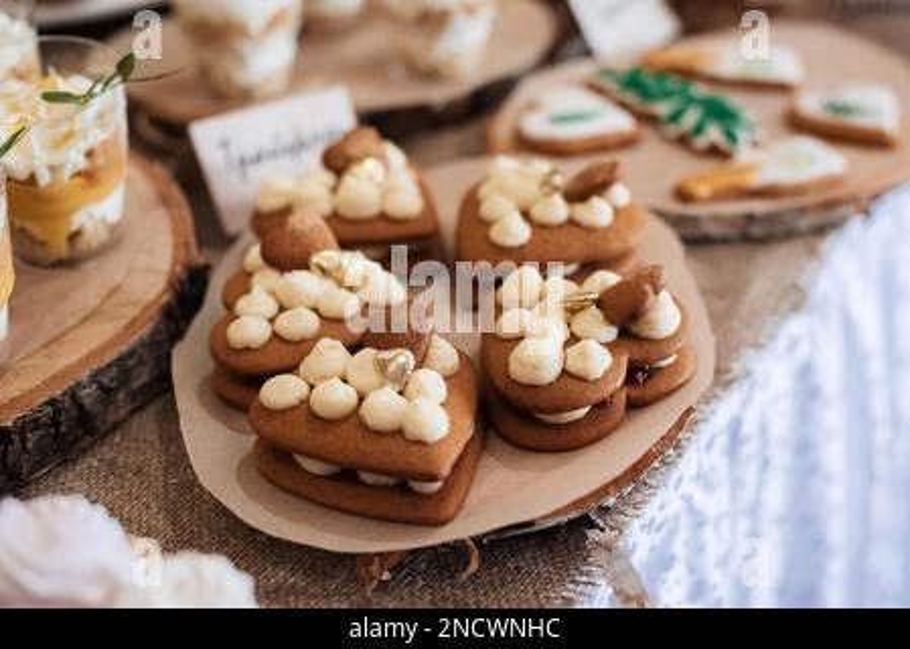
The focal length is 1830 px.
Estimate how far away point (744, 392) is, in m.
0.818
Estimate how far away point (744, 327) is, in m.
0.848
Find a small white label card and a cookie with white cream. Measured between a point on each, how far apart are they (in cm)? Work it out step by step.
Small white label card: pixel (266, 147), depth ≈ 89.8 cm
Cookie with white cream: pixel (373, 428), depth ≈ 68.6 cm
Gap in the image plane ≈ 14.1 cm
Depth gap = 89.8 - 68.6 = 21.2 cm
Distance = sqrt(gap in the image plane^2 + depth gap^2) = sqrt(14.1^2 + 21.2^2) = 25.5 cm
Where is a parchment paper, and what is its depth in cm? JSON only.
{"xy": [497, 469], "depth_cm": 71.7}
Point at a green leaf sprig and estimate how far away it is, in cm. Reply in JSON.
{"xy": [106, 84], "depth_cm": 75.5}
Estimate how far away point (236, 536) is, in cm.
72.6
